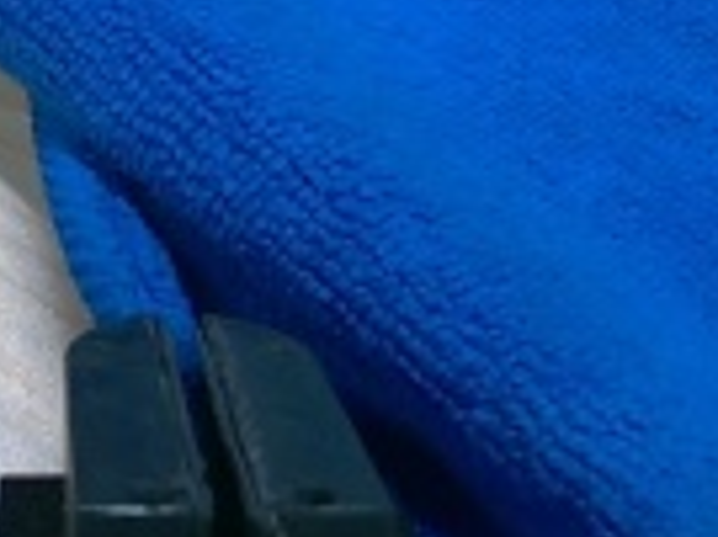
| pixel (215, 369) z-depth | 0.09 m |
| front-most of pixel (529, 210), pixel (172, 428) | Pixel (172, 428) |
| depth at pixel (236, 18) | 0.13 m |
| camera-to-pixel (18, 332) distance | 0.12 m |
